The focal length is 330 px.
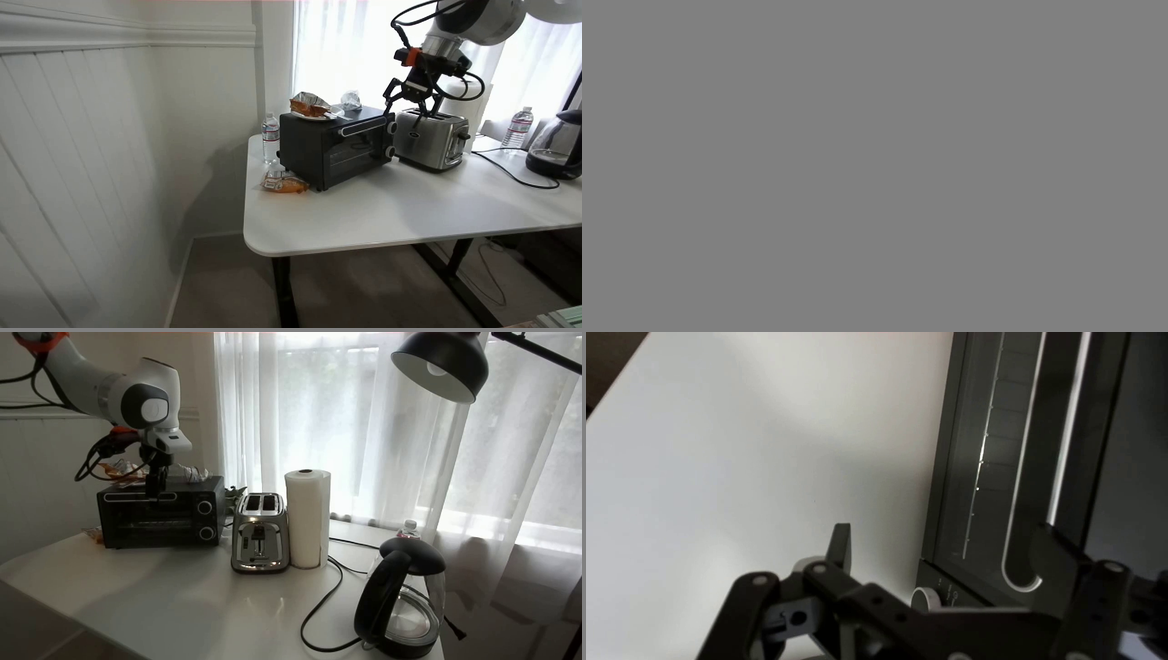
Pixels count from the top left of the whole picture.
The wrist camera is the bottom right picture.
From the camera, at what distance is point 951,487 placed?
1.097ft

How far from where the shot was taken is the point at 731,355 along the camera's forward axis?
318 millimetres

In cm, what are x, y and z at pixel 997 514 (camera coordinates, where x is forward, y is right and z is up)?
(29.3, 10.4, -1.5)

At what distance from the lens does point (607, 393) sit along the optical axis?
0.993 feet

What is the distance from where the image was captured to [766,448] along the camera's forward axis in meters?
0.34

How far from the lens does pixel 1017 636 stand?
8.6 cm

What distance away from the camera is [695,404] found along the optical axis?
0.32 meters

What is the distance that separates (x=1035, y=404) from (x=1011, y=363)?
121mm

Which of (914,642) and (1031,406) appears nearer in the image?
(914,642)

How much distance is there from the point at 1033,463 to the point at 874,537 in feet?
0.73

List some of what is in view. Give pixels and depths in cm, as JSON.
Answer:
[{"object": "knob", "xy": [923, 601], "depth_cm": 32.7}]

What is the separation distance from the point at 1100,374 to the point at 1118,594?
0.472 ft

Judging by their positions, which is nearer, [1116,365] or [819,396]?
[1116,365]

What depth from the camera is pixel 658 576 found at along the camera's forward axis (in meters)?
0.34

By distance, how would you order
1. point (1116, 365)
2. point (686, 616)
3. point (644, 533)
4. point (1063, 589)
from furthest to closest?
point (686, 616) > point (644, 533) > point (1116, 365) > point (1063, 589)

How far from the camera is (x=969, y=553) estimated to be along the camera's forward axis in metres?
0.31

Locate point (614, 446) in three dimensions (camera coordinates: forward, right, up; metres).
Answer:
(0.310, -0.246, 0.048)

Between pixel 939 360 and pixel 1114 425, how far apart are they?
0.713ft
